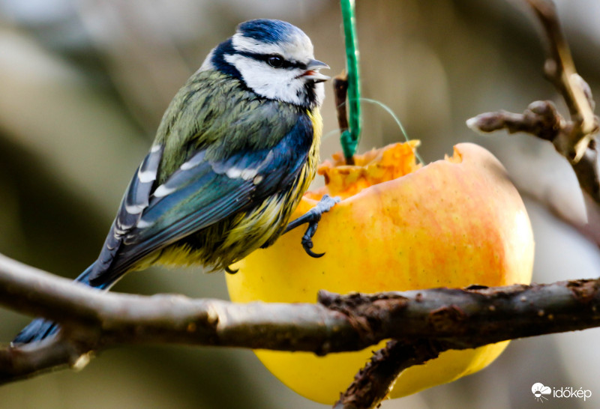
the yellow apple at x=394, y=253 - width (mm): 72
the bird - width (mm): 53
the bird len (mm): 105
